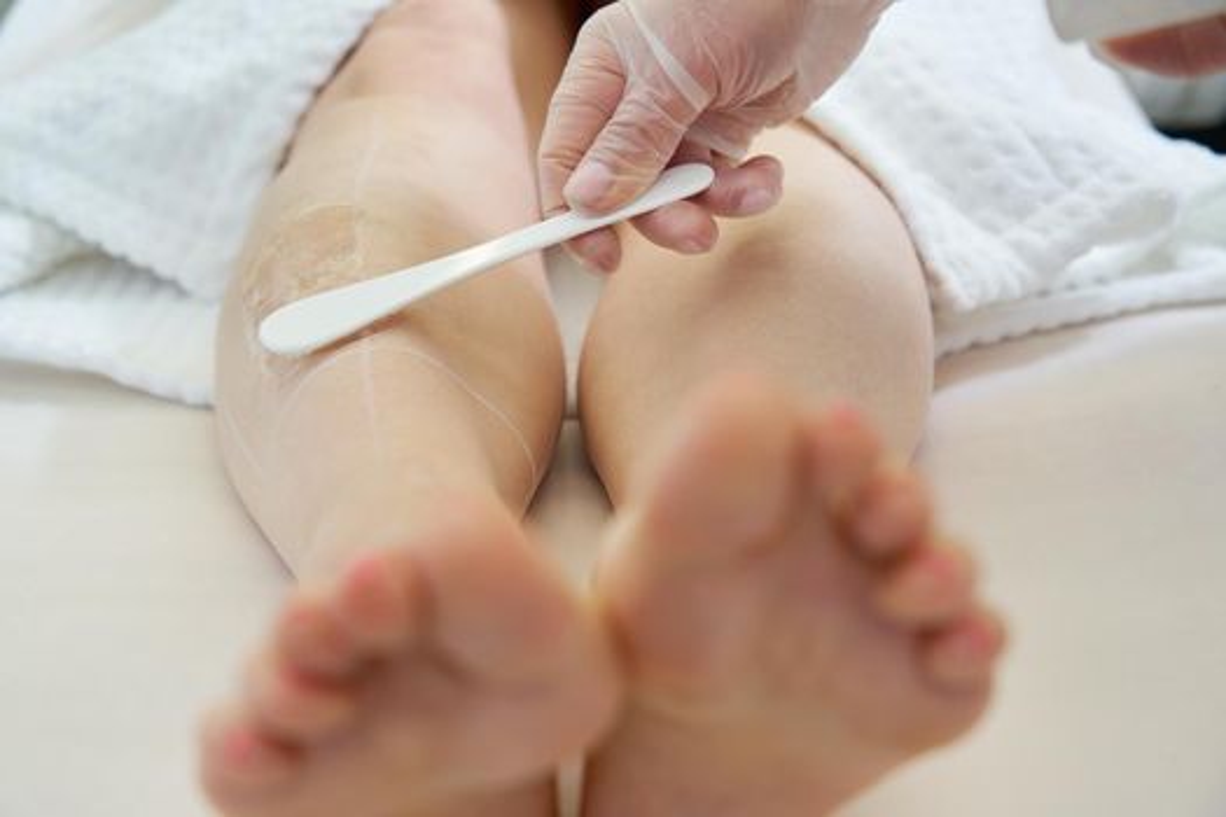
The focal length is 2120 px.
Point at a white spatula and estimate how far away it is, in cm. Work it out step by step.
Position in the image: (447, 271)
Edges: (260, 341), (713, 173)
Span in the image = √((713 − 260)² + (341 − 173)²) = 483 px
Actual span ≈ 15.5 cm
Depth = focal length × actual span ÷ span in the image = 2120 × 15.5 ÷ 483 = 68.0 cm
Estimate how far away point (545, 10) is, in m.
0.916
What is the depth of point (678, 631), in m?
0.547
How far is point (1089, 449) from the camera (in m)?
0.752
